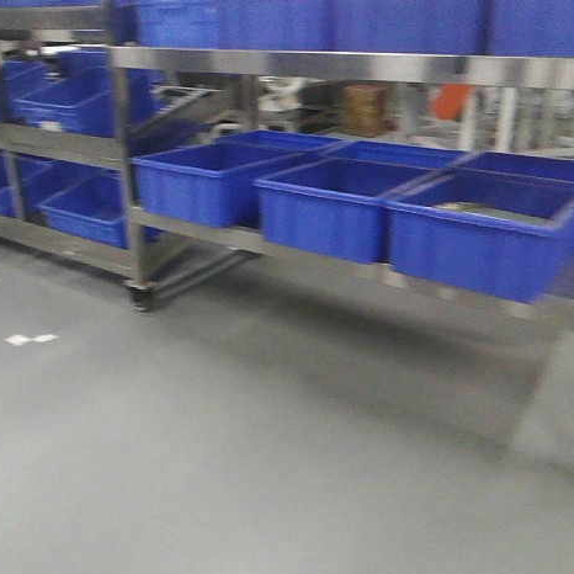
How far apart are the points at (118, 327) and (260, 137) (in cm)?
98.6
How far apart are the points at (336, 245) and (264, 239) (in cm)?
22.3
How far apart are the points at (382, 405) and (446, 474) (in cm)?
29.4
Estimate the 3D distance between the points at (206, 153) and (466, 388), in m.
1.212
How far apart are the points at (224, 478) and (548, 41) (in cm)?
116.4
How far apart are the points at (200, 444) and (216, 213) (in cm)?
68.7
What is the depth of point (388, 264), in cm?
142.6
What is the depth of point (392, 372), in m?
1.777
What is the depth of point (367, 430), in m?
1.543
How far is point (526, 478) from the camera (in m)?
1.364
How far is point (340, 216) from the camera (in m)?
1.491
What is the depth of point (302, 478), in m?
1.390
